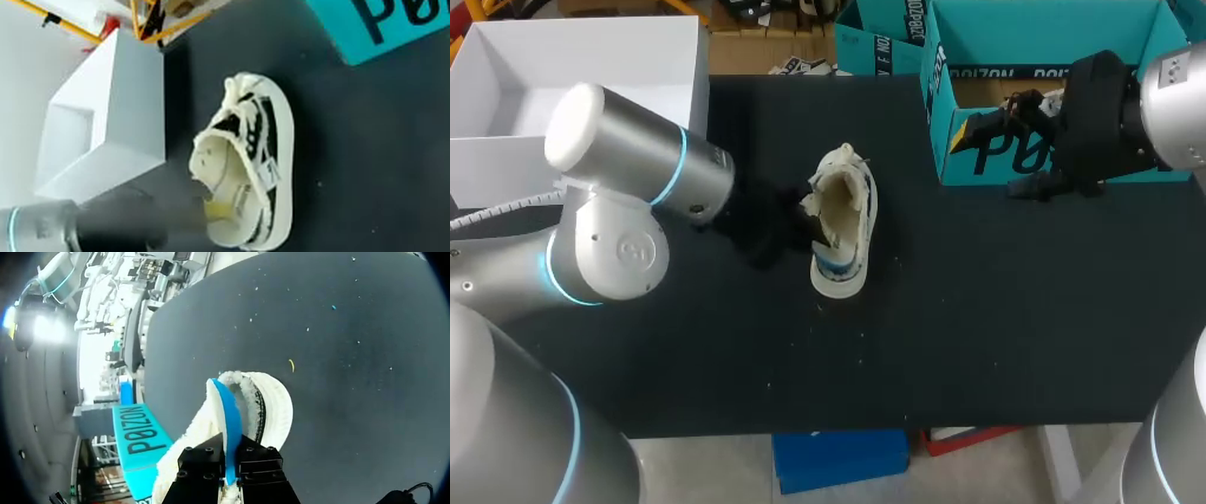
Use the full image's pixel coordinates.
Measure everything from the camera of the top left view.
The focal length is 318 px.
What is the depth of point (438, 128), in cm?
29.9
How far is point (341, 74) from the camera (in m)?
0.41
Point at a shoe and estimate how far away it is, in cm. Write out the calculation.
Pixel: (257, 162)
Edges: (189, 162), (293, 162)
Span in the image = 293 - 189 = 104 px
Real span: about 13.5 cm
Distance = focal length * real span / span in the image = 318 * 13.5 / 104 = 41.3 cm
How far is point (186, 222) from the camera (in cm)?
38.5
